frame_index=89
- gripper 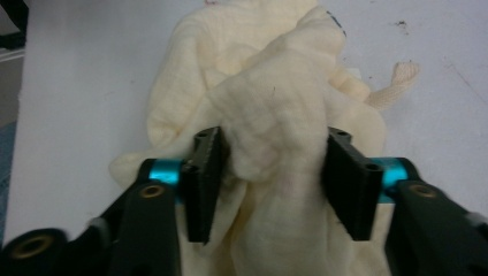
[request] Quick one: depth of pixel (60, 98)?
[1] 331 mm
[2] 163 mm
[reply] [2] 163 mm
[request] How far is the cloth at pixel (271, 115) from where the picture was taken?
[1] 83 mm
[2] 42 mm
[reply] [1] 83 mm
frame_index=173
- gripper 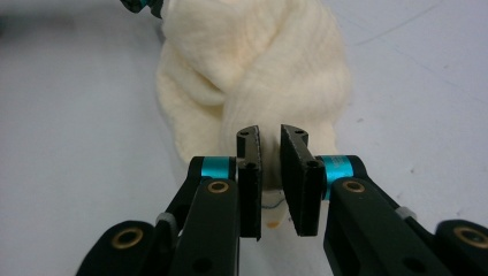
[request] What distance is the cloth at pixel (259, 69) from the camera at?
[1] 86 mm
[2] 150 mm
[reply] [2] 150 mm
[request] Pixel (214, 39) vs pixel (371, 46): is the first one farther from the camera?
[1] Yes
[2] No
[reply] [2] No
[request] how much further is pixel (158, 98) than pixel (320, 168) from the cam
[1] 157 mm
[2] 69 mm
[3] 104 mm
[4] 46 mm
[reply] [3] 104 mm
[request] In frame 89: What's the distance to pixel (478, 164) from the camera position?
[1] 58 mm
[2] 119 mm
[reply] [2] 119 mm
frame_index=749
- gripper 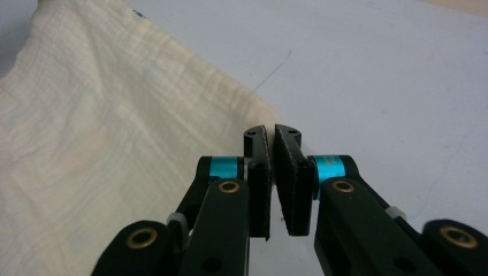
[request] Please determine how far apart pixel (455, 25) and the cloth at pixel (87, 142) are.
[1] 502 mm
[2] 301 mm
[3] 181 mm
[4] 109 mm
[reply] [2] 301 mm
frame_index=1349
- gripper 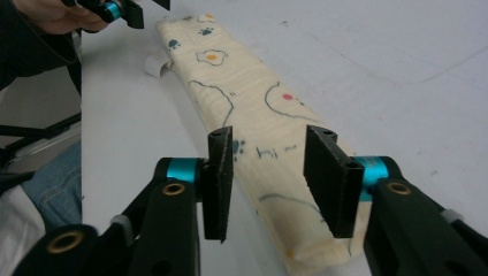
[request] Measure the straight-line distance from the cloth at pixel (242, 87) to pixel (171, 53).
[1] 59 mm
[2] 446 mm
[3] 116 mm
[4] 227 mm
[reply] [3] 116 mm
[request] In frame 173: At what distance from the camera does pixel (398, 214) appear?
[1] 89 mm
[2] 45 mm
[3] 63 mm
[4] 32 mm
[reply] [3] 63 mm
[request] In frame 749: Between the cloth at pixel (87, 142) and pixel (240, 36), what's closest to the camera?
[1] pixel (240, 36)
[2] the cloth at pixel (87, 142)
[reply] [2] the cloth at pixel (87, 142)
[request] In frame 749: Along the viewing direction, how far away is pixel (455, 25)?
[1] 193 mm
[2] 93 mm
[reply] [1] 193 mm
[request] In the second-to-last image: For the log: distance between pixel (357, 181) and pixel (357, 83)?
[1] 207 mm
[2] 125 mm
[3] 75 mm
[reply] [2] 125 mm
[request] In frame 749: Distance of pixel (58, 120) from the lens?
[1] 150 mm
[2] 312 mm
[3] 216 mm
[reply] [3] 216 mm
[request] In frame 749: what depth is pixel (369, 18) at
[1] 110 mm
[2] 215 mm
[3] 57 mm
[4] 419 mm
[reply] [2] 215 mm
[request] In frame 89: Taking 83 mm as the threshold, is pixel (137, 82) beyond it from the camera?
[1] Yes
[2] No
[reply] [1] Yes
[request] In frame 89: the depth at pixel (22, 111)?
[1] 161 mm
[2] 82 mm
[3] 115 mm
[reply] [1] 161 mm
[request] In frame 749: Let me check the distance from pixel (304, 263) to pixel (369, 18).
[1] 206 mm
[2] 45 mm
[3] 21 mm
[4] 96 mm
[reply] [1] 206 mm
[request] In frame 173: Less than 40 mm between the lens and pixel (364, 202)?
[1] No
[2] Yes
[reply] [1] No
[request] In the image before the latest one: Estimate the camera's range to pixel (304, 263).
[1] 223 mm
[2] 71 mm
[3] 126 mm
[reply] [3] 126 mm
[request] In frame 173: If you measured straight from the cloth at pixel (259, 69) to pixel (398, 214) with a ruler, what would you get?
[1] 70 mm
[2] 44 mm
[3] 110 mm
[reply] [3] 110 mm
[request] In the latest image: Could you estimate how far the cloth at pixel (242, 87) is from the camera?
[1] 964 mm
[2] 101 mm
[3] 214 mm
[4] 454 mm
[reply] [3] 214 mm
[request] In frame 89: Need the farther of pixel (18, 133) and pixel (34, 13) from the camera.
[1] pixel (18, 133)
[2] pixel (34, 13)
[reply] [2] pixel (34, 13)
